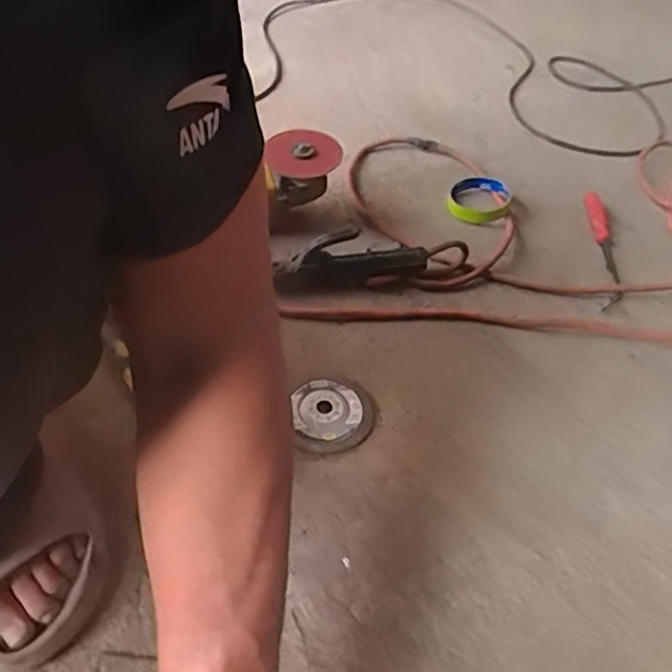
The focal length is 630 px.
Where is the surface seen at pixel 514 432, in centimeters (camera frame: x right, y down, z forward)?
(17.6, 9.5, 62.2)

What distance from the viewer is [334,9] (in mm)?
1119

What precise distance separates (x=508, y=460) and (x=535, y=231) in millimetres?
492

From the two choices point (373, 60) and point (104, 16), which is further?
point (373, 60)

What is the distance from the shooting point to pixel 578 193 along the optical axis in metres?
0.934

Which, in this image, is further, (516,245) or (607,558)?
(516,245)

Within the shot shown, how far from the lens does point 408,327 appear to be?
0.699 m

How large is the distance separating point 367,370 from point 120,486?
26.4 cm

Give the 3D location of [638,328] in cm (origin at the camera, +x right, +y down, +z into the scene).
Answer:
(35.0, -0.8, 72.7)

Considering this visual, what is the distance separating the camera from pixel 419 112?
3.433 feet

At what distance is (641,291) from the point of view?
77.5 centimetres

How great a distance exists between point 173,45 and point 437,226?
622 millimetres

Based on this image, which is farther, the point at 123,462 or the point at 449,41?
the point at 449,41

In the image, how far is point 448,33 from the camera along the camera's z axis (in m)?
1.161

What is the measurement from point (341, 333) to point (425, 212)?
25.3 cm

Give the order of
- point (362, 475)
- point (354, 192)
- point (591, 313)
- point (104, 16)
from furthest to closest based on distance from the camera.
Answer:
point (354, 192), point (591, 313), point (362, 475), point (104, 16)

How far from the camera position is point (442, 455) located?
0.594 metres

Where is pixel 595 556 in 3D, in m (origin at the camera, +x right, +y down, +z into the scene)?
(0.225, 0.191, 0.544)

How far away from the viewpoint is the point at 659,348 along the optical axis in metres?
0.708

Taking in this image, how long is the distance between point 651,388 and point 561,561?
0.800 feet

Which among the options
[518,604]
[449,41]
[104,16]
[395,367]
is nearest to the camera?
[104,16]

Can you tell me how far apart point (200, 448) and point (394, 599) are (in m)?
0.279

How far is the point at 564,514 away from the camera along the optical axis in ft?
1.858
